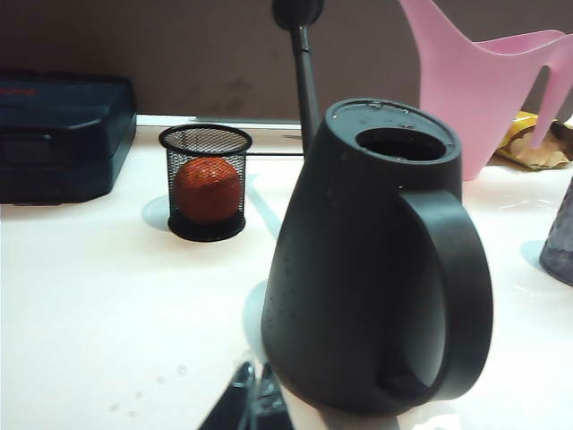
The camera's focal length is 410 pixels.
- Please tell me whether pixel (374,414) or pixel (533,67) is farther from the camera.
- Pixel (533,67).
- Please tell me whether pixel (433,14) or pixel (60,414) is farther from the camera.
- Pixel (433,14).
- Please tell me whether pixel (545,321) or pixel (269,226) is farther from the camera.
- Pixel (269,226).
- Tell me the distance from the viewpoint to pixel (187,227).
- Approx. 16.3 inches.
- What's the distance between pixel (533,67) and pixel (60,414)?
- Approx. 24.2 inches.
